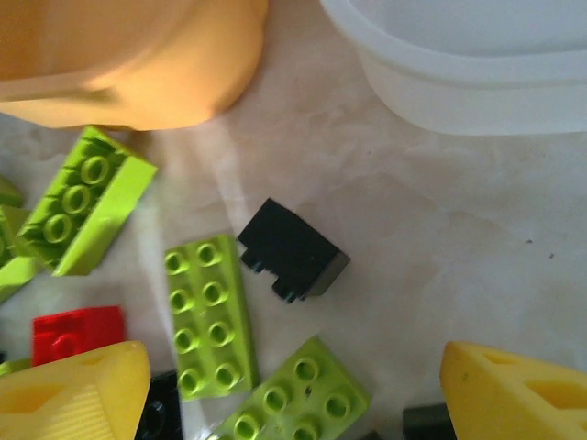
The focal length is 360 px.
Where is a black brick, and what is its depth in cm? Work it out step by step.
Position in the image: (293, 249)
Edge pixels: (273, 274), (311, 226)
Size in the image = sqrt((311 - 273)^2 + (274 - 226)^2) = 61 px
True size: about 2.0 cm
Distance = focal length * true size / size in the image = 360 * 2.0 / 61 = 11.8 cm
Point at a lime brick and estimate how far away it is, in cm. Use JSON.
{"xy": [293, 399], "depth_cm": 13.3}
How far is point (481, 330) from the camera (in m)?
0.127
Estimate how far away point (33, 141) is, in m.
0.207
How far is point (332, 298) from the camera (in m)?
0.144
